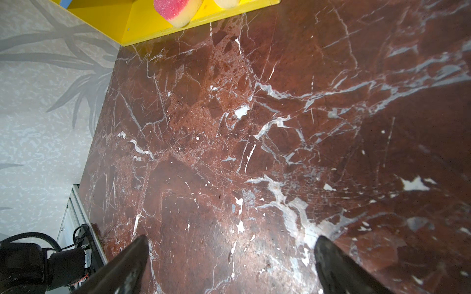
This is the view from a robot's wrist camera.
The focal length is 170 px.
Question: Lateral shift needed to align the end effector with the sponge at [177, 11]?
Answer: It's 81 millimeters left.

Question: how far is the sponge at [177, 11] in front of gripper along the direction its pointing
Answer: The sponge at [177, 11] is 275 millimeters ahead.

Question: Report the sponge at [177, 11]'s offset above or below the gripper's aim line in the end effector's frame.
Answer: It's 152 millimeters up in the gripper's frame.

